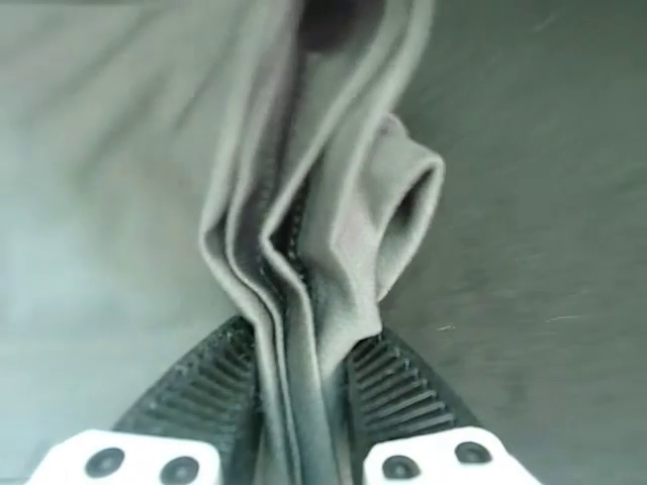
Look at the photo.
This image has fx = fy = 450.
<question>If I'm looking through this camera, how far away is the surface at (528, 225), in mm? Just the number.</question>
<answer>146</answer>
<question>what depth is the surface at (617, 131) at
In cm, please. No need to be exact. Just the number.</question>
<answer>14</answer>
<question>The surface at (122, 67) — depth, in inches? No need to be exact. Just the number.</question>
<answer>5</answer>
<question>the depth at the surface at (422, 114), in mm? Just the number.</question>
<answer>142</answer>
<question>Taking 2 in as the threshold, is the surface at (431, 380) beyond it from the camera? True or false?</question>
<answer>true</answer>
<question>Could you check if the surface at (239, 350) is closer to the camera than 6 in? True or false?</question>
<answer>true</answer>
